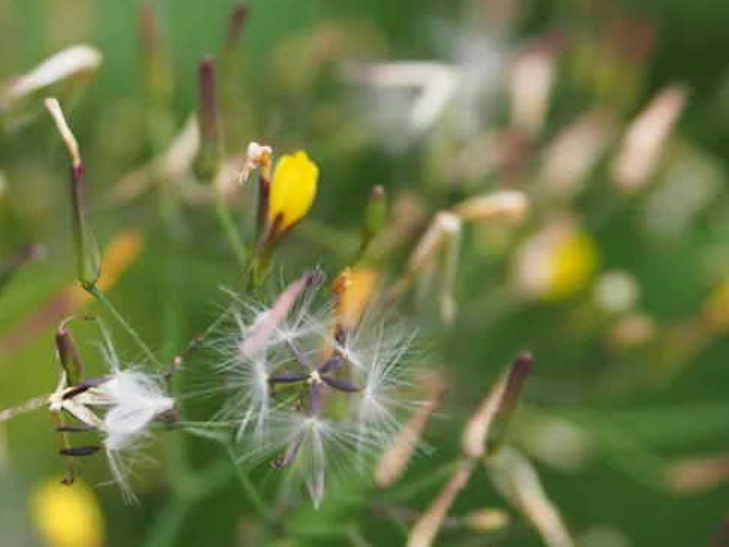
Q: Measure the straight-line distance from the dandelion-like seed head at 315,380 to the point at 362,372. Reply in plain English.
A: The distance is about 7 millimetres.
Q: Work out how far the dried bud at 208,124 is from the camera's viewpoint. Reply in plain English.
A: Maybe 154 millimetres.
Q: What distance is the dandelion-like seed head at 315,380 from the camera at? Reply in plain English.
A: 139 millimetres or so.
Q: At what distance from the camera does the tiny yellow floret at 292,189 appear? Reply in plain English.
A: 141 millimetres.
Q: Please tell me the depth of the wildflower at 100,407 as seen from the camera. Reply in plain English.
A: It's roughly 142 millimetres from the lens.
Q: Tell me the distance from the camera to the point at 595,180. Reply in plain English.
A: Maybe 199 millimetres.
